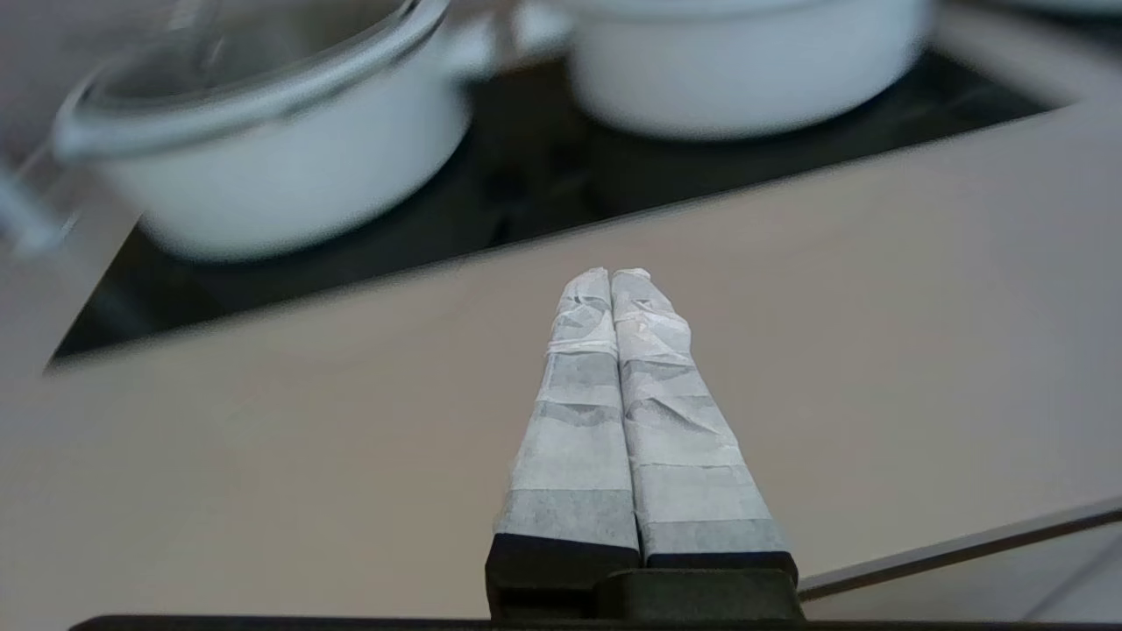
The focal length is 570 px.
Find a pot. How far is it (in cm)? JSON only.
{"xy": [691, 68], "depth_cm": 43.8}
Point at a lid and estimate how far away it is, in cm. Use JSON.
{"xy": [266, 49], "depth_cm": 57.6}
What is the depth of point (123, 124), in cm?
40.3
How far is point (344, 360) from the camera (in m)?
0.371
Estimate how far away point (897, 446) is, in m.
0.269
